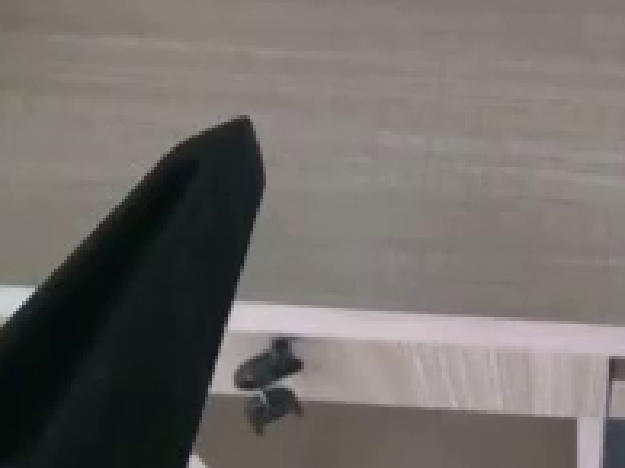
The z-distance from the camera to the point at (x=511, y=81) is 48 cm.
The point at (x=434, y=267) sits 44 cm from the camera.
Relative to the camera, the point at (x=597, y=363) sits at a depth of 48 cm.
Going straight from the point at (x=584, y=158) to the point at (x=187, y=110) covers 18 cm.
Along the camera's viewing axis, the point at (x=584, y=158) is 45 cm out.
